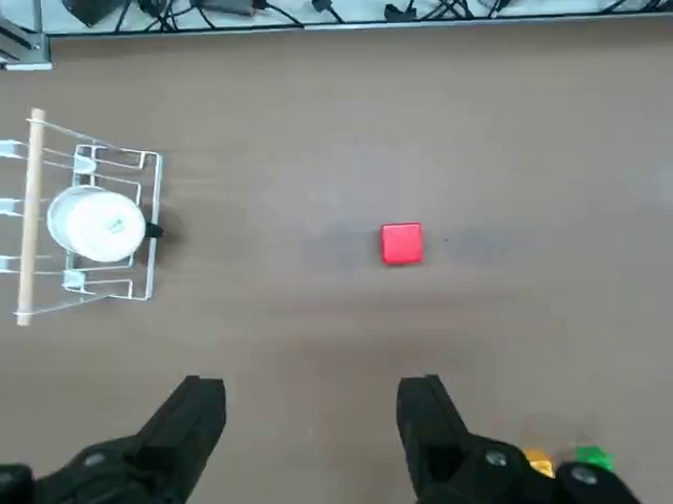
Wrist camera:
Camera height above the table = 62 cm.
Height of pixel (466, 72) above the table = 0 cm.
